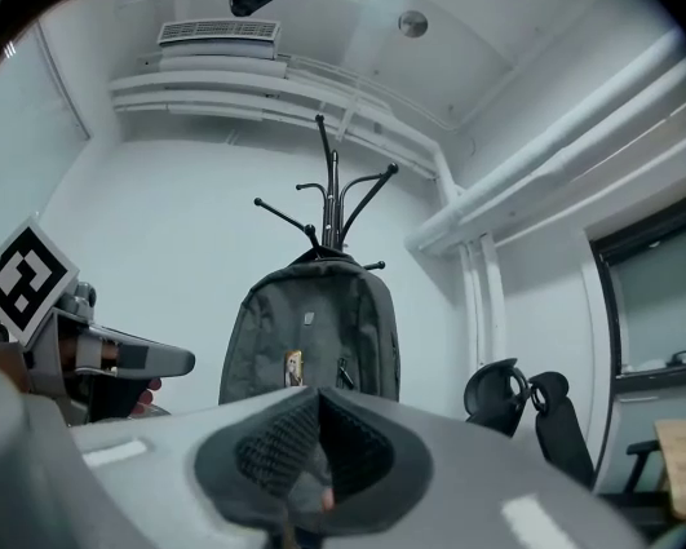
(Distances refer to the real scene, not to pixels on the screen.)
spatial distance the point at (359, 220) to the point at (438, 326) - 1.08 m
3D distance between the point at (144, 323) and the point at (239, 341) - 0.97 m
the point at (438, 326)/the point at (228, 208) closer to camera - the point at (228, 208)
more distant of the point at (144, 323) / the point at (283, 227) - the point at (283, 227)
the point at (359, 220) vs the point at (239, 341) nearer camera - the point at (239, 341)
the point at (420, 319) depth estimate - 1.47 m
